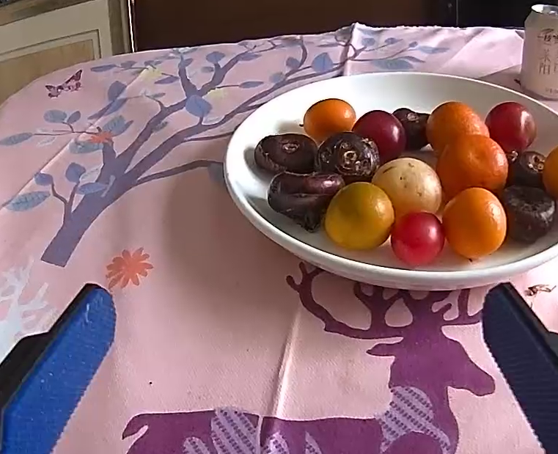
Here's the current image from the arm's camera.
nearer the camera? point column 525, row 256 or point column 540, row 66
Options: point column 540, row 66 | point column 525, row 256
point column 525, row 256
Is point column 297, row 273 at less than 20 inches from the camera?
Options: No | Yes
Yes
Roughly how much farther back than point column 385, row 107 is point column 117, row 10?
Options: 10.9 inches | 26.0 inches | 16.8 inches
26.0 inches
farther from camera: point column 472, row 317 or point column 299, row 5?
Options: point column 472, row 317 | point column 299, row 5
point column 299, row 5
